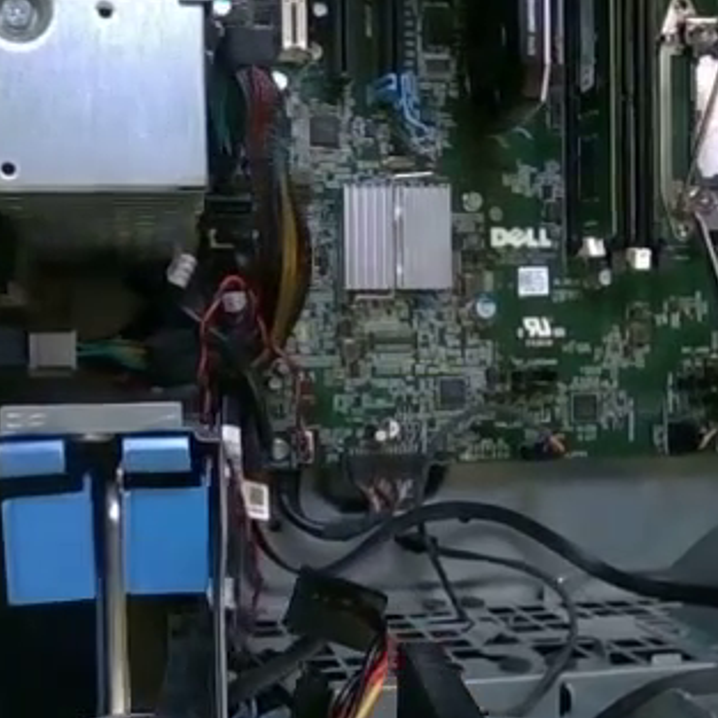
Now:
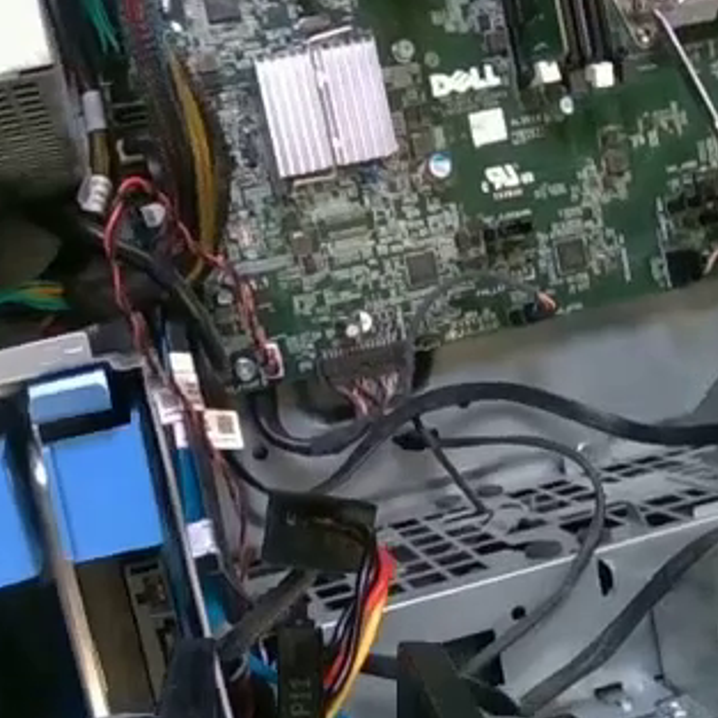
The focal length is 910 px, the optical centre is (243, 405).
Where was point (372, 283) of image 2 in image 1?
[406, 396]
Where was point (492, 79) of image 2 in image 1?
[544, 241]
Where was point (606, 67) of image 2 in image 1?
[645, 252]
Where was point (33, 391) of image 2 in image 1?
[128, 443]
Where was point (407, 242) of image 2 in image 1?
[443, 366]
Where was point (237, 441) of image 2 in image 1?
[264, 513]
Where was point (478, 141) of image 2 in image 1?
[522, 291]
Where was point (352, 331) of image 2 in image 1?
[380, 435]
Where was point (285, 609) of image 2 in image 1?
[295, 667]
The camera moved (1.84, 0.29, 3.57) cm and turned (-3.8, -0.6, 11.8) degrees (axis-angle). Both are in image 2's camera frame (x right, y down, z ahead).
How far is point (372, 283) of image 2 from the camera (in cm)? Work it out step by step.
Match in image 1: (406, 396)
Lens distortion: small
Corrected for the turn = (406, 396) rotated by (3.8, 0.6, -11.8) degrees = (405, 301)
Disparity in x = 405 − 372 = 33 px
Pixels from centre = 405 − 243 = 162 px
Depth = (focal length × move right − pixels from centre × move ahead) ÷ disparity = (910 × 1.84 − 162 × 3.57) ÷ 33 = (1674.4 − 578.34) ÷ 33 = 1096.06 ÷ 33 = 33.2 cm
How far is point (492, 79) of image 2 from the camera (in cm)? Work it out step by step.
Match in image 1: (544, 241)
Lens distortion: small
Corrected for the turn = (544, 241) rotated by (3.8, 0.6, -11.8) degrees = (513, 117)
Disparity in y = 117 − 79 = 38 px
Pixels from centre = 117 − 405 = -288 px
Depth = (focal length × move down − pixels from centre × move ahead) ÷ disparity = (910 × 0.29 − (-288) × 3.57) ÷ 38 = (263.9 − (-1028.16)) ÷ 38 = 1292.06 ÷ 38 = 34.0 cm
